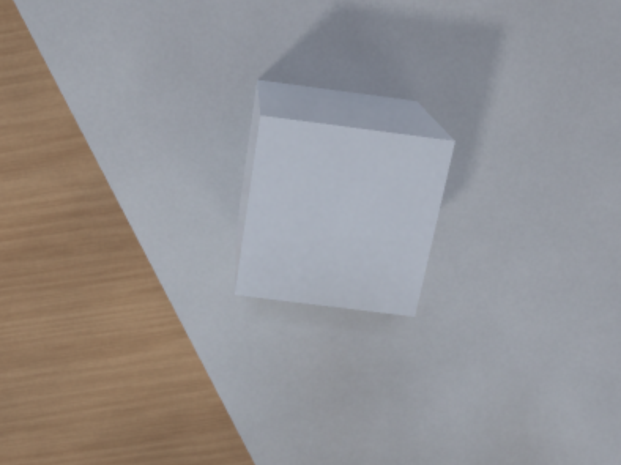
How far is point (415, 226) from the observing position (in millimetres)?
180

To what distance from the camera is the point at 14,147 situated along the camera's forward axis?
20.8 cm

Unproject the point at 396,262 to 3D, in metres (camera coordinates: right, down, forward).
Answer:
(0.019, 0.007, 0.182)

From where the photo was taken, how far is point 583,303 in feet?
0.772

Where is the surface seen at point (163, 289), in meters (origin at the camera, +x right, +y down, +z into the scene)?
(-0.040, 0.016, 0.225)

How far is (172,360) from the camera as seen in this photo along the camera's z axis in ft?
0.764

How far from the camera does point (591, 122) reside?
0.712 feet

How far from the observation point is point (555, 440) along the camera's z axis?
25.1cm

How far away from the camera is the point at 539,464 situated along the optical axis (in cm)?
25.3

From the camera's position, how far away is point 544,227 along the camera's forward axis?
8.91 inches
